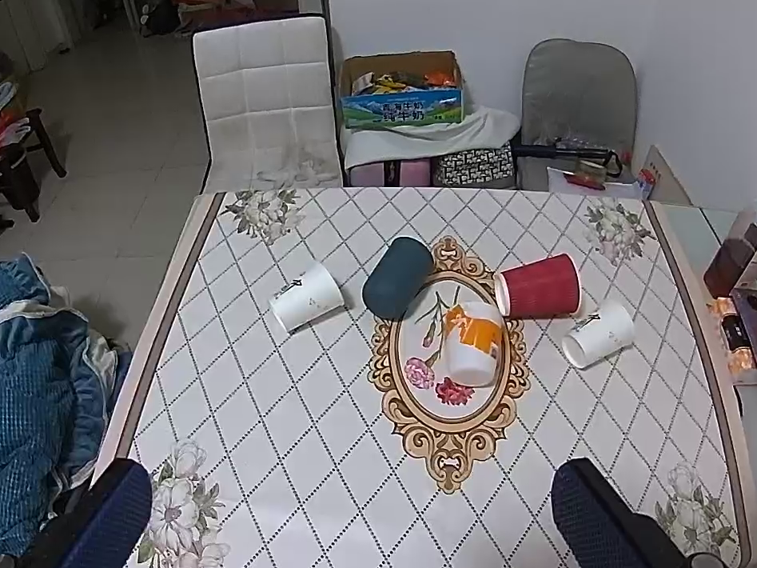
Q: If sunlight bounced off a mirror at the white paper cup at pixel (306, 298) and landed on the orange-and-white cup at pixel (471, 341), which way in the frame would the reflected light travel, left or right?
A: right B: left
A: A
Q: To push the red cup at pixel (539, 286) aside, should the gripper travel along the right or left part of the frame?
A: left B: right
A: B
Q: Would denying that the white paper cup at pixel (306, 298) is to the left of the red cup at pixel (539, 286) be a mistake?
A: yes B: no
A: A
